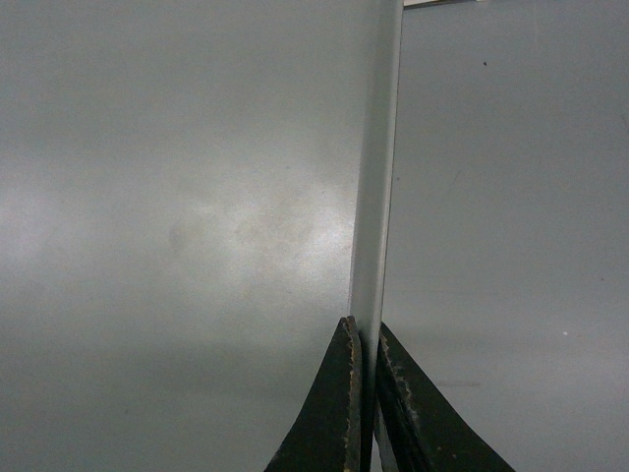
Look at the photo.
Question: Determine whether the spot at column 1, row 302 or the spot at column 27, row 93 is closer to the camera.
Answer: the spot at column 1, row 302

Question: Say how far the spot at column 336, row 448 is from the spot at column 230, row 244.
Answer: 72 mm

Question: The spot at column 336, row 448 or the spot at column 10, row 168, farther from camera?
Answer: the spot at column 10, row 168

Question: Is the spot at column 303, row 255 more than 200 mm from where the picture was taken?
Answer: nope

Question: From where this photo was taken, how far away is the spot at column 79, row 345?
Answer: 121 mm

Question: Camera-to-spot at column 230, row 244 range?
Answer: 118 mm

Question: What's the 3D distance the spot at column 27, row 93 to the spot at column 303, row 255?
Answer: 133 mm

